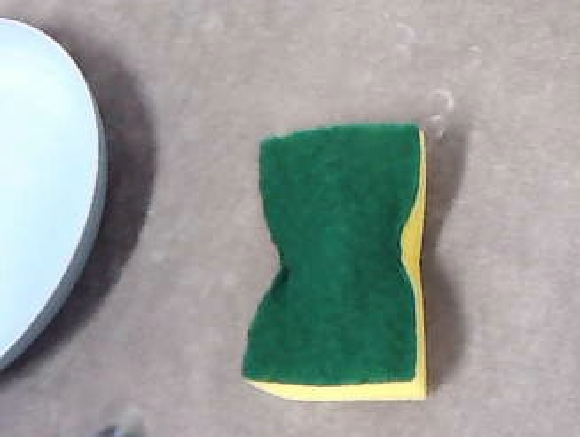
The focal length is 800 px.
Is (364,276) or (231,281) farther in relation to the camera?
(231,281)

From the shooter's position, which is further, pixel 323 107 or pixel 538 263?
pixel 323 107

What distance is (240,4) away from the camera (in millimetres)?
402

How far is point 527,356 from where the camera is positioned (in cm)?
28.5

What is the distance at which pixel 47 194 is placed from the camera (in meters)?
0.398

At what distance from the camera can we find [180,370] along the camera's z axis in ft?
1.126

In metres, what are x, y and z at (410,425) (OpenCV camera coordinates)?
(0.045, 0.078, 0.294)

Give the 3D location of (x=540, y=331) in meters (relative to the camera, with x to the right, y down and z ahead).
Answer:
(0.092, 0.042, 0.286)

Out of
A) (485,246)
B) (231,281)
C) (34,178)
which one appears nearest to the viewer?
(485,246)

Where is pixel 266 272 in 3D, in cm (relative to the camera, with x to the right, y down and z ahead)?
(-1.0, 2.3, 34.3)

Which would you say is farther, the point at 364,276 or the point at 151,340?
the point at 151,340

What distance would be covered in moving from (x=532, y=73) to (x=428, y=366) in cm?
12.8

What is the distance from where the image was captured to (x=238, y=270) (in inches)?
13.75

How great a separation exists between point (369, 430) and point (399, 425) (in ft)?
0.040

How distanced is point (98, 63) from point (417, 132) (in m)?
0.197

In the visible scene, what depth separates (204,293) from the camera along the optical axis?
352 millimetres

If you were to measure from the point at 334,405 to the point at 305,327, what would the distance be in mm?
41

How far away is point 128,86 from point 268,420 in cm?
18.6

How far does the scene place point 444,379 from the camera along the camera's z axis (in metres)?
0.295

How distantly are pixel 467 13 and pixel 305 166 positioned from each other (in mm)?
106

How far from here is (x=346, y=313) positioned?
0.284 meters

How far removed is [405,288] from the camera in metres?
0.282

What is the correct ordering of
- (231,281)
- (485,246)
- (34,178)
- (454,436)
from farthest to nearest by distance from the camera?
(34,178), (231,281), (485,246), (454,436)
